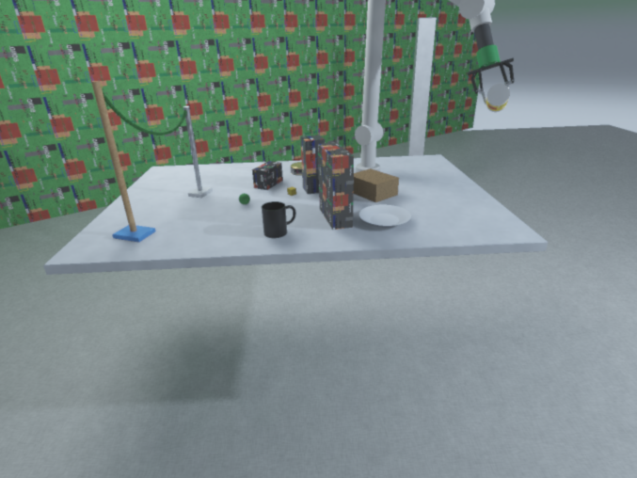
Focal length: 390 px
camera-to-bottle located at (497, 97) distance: 112 cm
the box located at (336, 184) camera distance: 109 cm
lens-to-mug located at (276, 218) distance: 108 cm
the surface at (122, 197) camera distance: 109 cm
